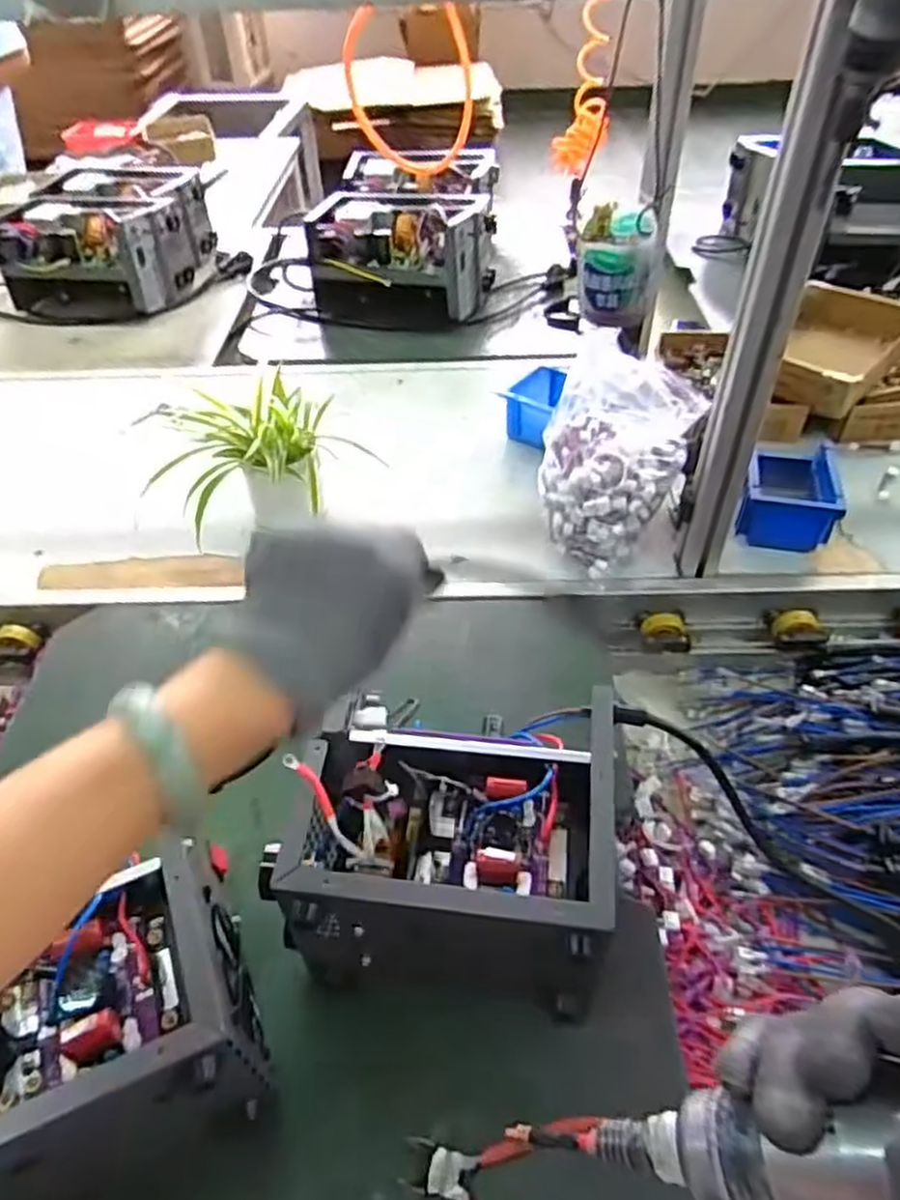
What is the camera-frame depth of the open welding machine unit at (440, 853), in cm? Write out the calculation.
Opposite edges: (260, 860), (617, 860)
Physical size parallel to the image plane: about 26.1 cm
Size in the image = 617 - 260 = 357 px
Focal length: about 750 px
Distance = focal length * physical size / size in the image = 750 * 26.1 / 357 = 54.8 cm
